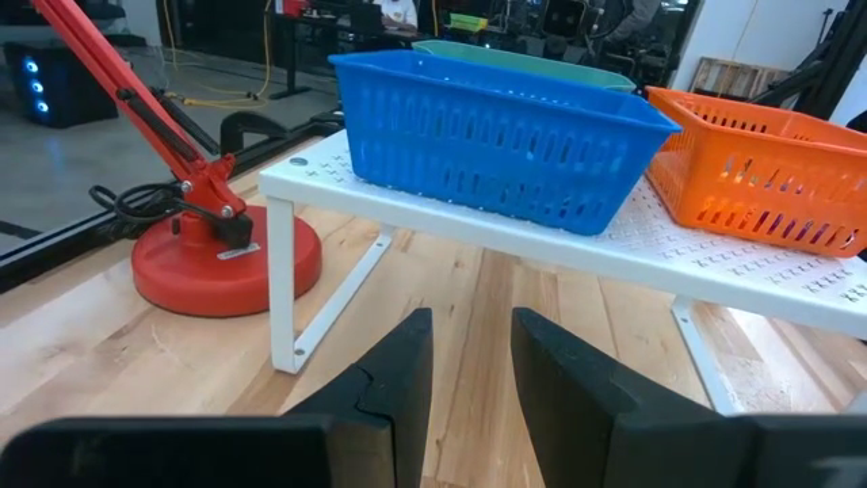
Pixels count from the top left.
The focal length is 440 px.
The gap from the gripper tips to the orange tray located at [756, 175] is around 189mm.
